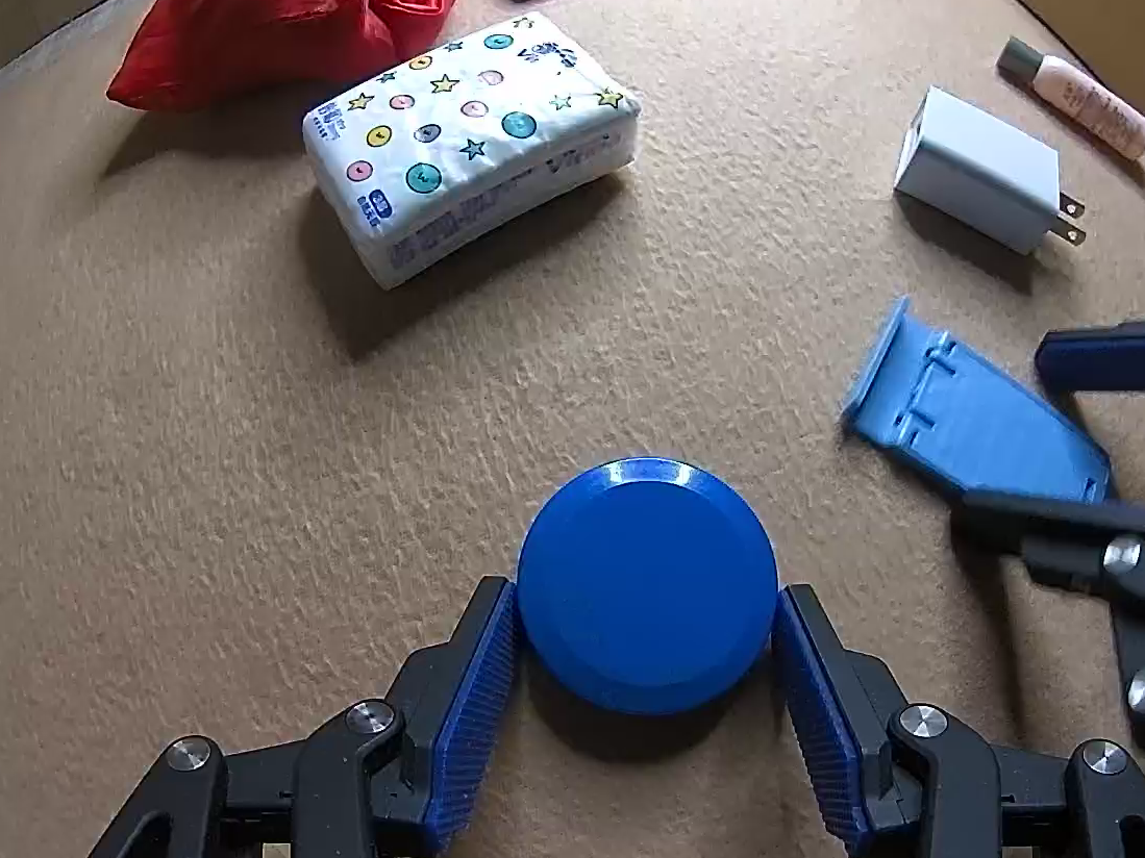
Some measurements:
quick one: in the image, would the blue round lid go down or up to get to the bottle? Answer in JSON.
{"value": "up"}
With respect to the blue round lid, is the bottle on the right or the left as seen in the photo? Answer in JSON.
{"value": "right"}
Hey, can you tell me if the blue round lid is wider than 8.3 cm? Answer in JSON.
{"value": false}
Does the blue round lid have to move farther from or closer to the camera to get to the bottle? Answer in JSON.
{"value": "farther"}
